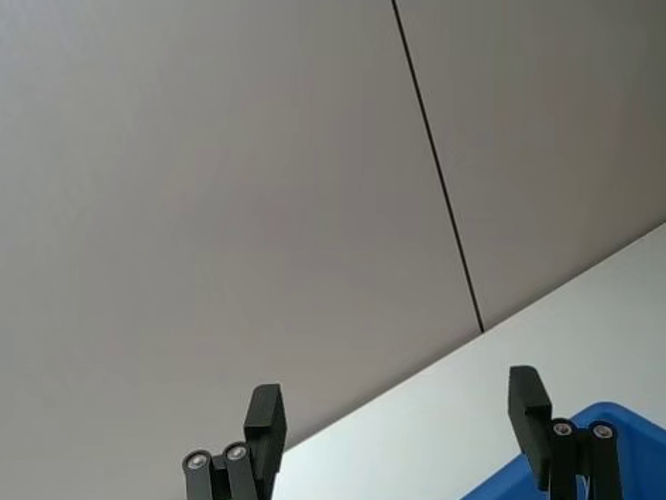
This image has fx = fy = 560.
Q1. Which is at a greater distance from the camera, the point at column 429, row 342 or the point at column 363, row 20?
A1. the point at column 429, row 342

Q2. Which is closest to the camera between the point at column 127, row 27 and the point at column 295, row 311?
A2. the point at column 127, row 27

Q3. I want to know how far the point at column 429, row 342 is from the point at column 363, row 20.
A3. 32.3 centimetres

Q4. In this picture, how far from the camera is the point at column 426, row 259?
A4. 55.5 centimetres

Q5. Tell me the distance between the camera and the point at column 503, row 33.
A5. 53.7 centimetres

Q6. Give the 3D distance separating the point at column 503, row 33 and the point at column 295, row 311.
A6. 34.3 centimetres

Q7. Is the point at column 260, row 67 less than 30 centimetres out from the lens? Return a boolean.
A7. false

